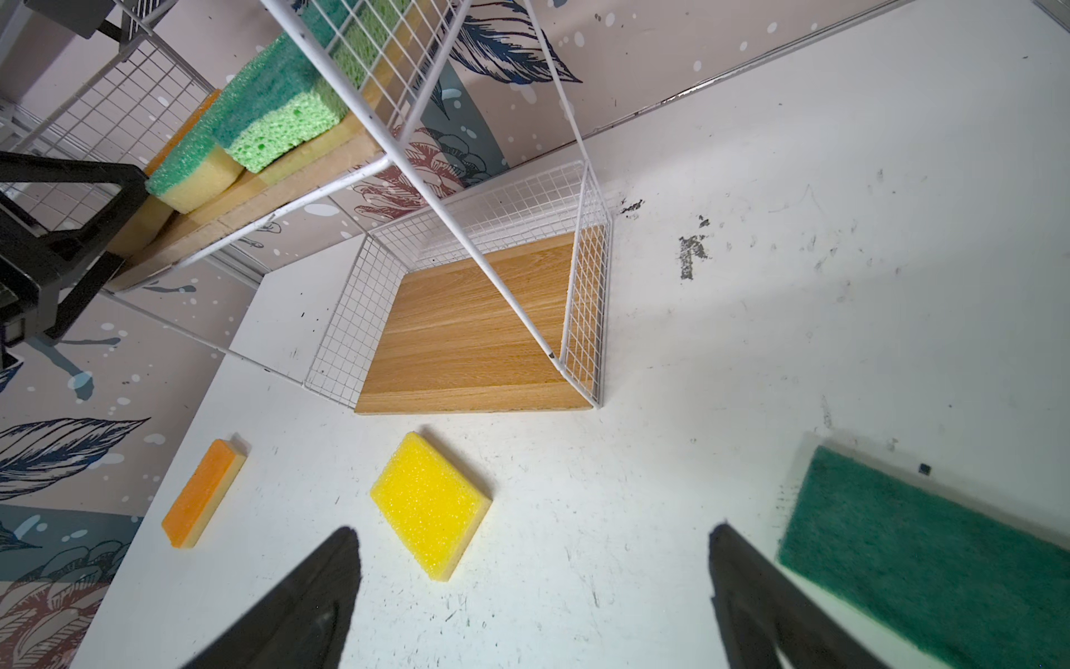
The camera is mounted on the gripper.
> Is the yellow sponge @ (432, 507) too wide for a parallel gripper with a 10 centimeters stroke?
No.
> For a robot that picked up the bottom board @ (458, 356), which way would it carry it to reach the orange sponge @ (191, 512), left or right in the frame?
left
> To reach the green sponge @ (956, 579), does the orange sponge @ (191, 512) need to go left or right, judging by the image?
right
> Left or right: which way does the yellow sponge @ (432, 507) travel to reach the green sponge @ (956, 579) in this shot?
right
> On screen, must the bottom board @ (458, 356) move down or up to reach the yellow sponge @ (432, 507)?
down
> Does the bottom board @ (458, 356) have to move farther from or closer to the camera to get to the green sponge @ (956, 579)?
closer
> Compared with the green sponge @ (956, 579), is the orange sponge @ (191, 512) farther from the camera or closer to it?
farther
